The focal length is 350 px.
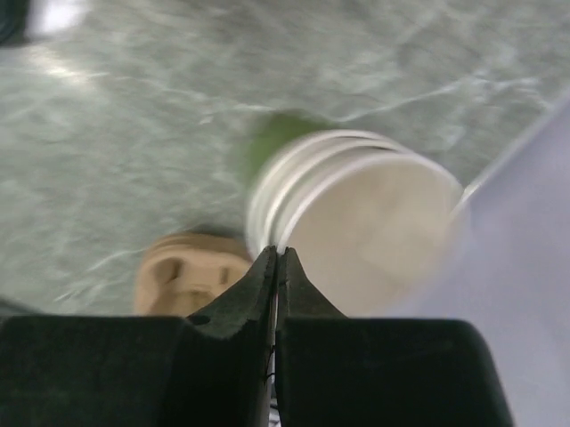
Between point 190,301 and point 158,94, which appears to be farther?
point 190,301

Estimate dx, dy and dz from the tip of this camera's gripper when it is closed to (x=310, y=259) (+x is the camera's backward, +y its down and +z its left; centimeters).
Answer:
(-2.8, 0.6, -1.5)

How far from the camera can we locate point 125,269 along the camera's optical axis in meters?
0.362

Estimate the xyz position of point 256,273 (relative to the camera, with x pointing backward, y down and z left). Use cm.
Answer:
(-11.1, 2.0, 1.1)

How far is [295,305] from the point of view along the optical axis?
0.084 metres

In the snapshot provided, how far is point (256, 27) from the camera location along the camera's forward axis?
0.275 metres

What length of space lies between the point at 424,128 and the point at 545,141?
5.88 inches

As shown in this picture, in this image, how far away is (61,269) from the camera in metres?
0.354

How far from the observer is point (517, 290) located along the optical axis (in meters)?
0.331

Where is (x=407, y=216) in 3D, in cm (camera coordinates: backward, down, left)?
(-17.8, 0.3, -5.9)

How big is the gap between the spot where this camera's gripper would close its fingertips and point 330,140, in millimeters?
60

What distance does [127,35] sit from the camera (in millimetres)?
266

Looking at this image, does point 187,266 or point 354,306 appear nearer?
point 354,306

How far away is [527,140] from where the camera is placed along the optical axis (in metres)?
0.364

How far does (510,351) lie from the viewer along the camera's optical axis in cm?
31.0

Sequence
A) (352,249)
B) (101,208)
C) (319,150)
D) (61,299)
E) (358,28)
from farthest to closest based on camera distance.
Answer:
1. (61,299)
2. (101,208)
3. (358,28)
4. (352,249)
5. (319,150)

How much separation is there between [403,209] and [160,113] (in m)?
0.221

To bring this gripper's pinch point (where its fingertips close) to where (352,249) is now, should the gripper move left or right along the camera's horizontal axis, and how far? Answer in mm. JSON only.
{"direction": "right", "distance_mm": 38}

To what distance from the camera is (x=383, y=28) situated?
11.34 inches

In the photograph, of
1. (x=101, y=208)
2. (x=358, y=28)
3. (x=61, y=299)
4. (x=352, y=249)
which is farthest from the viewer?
(x=61, y=299)

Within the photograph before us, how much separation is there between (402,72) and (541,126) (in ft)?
0.551

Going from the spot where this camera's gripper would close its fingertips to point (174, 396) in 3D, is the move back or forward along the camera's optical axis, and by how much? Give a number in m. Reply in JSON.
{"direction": "back", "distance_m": 0.116}

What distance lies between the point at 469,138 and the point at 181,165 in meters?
0.280

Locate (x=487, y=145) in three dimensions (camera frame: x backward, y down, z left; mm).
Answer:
(-352, -67, -198)

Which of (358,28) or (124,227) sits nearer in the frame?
(358,28)

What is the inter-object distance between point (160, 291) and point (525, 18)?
40.0 centimetres

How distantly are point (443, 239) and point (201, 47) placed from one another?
0.231 metres
